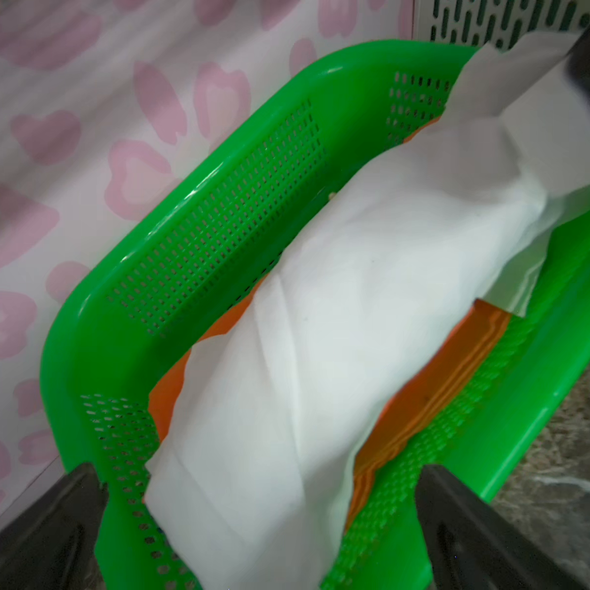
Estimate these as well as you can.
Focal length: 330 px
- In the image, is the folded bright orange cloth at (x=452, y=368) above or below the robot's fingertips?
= Above
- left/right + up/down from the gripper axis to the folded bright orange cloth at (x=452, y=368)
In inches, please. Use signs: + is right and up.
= 4.3, -1.3
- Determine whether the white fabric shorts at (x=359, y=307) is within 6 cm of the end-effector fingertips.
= No
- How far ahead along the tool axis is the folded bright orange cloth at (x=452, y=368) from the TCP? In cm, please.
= 8.9
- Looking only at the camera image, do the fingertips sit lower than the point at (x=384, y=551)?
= No
